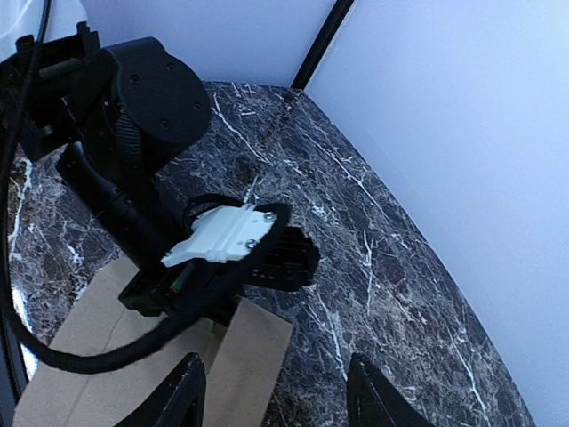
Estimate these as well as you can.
Looking at this photo, is the point at x=439, y=211 or the point at x=69, y=92 farther from where the picture was taken? Return JSON. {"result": "point at x=439, y=211"}
Give the 3D distance separating the point at x=439, y=211 and the point at x=110, y=148. [cm] Return JSON. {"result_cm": 64.3}
How far off is the point at x=337, y=327 from the point at x=325, y=251 (cm)? Return JSON. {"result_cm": 12.3}
What distance separates the point at x=337, y=327 from the camera (cm)? Return JSON. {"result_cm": 38.1}
I need the actual distance from the point at x=69, y=92 to the point at x=476, y=178, not the on-screen one. [cm] Return JSON. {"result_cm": 65.4}
What's the depth to the point at x=110, y=148 (cm)? Return JSON. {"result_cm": 13.7}
